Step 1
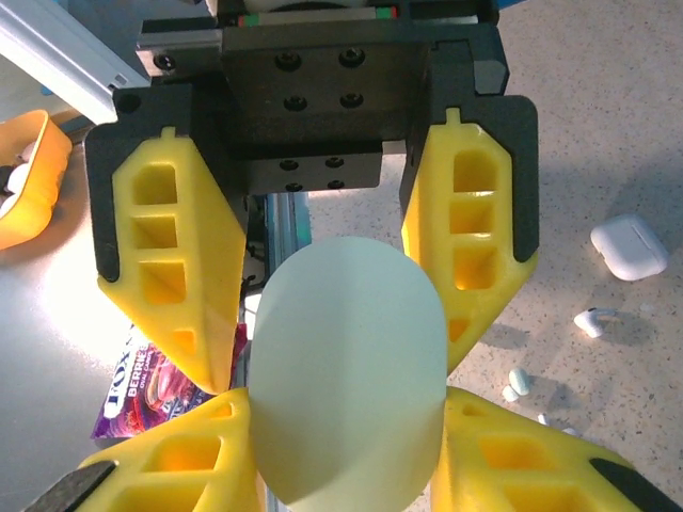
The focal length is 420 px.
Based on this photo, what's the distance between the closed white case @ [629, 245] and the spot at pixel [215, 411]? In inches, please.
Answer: Approximately 15 in.
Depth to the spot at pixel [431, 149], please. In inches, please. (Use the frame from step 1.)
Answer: 4 in, roughly.
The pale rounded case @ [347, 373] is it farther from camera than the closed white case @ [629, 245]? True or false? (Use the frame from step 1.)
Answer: false
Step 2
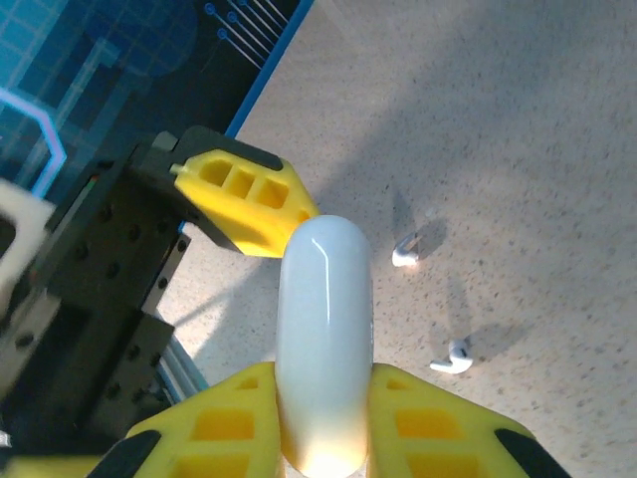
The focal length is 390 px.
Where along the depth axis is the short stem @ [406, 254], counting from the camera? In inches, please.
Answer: Roughly 13 in from the viewpoint.
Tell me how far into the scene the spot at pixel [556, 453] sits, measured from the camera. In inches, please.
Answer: Somewhere near 9 in.
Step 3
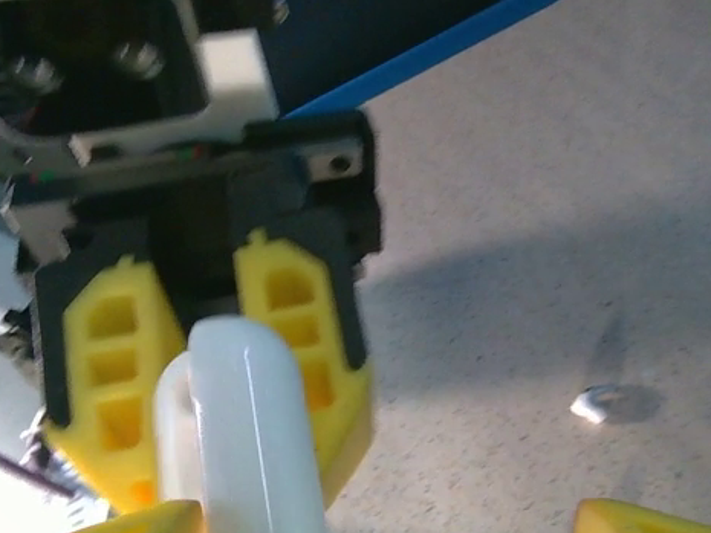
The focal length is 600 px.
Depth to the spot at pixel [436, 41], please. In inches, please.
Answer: It's 30 in away.
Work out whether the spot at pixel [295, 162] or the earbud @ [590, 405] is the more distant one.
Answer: The earbud @ [590, 405] is further.
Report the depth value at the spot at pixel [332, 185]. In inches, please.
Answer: Maybe 7 in.
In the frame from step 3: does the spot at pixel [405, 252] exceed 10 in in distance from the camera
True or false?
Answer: true
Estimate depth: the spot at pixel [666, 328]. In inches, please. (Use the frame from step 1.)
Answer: Looks like 13 in.
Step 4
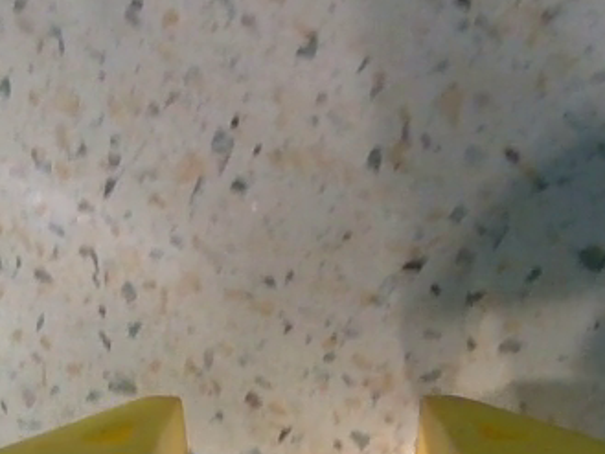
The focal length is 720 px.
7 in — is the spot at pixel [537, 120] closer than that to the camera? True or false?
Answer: true
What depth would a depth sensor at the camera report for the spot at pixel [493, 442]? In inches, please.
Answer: The depth is 3 in.
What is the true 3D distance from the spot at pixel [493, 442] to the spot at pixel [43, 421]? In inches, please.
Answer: About 3 in.
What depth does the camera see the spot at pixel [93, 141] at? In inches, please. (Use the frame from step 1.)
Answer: It's about 4 in away.
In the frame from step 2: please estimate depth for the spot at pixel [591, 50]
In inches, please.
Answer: Its depth is about 12 in.
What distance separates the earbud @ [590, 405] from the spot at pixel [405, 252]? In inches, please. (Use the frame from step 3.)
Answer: 9 in or so.
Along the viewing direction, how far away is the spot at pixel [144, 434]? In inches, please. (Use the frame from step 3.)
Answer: Approximately 5 in.
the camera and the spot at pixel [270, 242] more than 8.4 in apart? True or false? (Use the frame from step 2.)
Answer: false
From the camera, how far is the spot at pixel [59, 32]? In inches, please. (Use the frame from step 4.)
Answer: About 4 in.
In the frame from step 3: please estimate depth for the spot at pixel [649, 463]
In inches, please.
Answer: I'd estimate 14 in.
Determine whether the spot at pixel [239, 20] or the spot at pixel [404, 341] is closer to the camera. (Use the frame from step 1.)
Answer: It's the spot at pixel [404, 341].
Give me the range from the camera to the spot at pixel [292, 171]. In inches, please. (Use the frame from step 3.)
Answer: Close to 6 in.
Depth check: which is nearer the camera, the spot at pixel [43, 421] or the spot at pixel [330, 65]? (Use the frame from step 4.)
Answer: The spot at pixel [330, 65], I think.
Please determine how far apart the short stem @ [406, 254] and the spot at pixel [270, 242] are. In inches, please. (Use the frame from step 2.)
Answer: I'd say 9 in.
